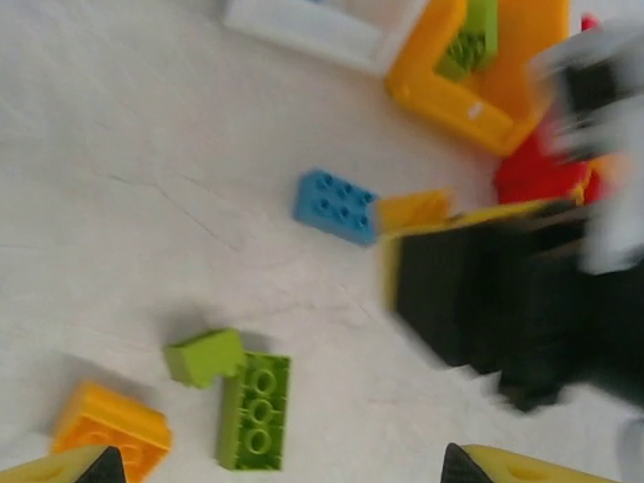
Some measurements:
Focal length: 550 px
Would nudging the camera leftward bring the orange brick at (111, 426) closer to the middle of the view?
Answer: Yes
Which direction would be a mistaken instruction for sliding from the orange brick at (111, 426) over to the blue brick at (335, 204) in this image, right or left?
Answer: Left
If y coordinates were measured upward from the bottom edge of the photo, which of the blue brick at (335, 204) or the green bricks at (256, 410) would have the larger y?
Answer: The blue brick
